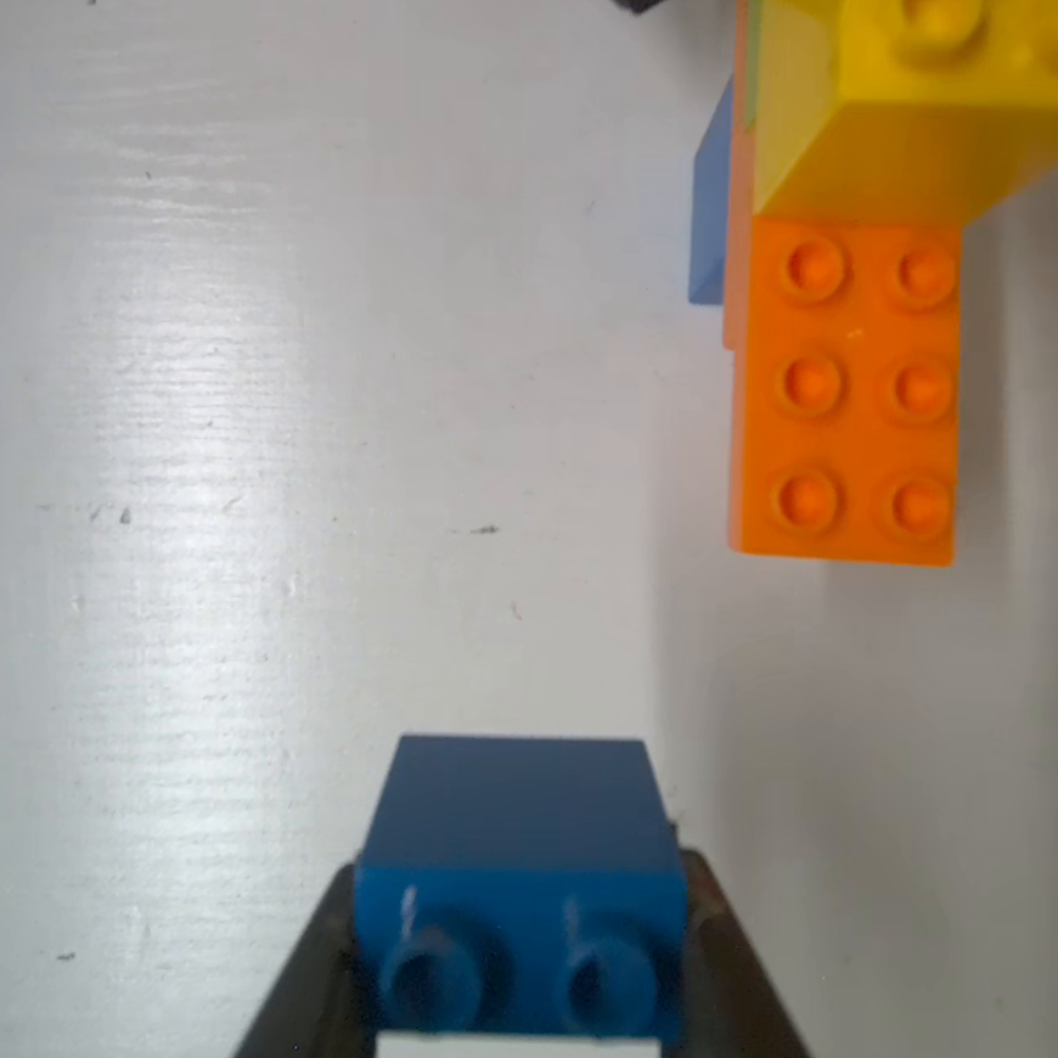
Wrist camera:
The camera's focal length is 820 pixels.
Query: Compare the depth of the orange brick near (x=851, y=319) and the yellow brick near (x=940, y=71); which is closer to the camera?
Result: The yellow brick
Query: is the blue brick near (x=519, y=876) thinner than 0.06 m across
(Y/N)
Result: Y
